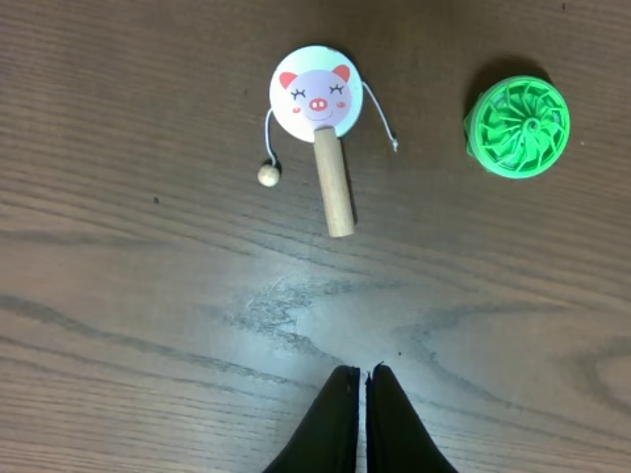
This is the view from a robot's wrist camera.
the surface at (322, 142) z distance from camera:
9.0 inches
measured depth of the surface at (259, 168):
9.5 inches
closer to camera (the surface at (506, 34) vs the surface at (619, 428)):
The surface at (506, 34)
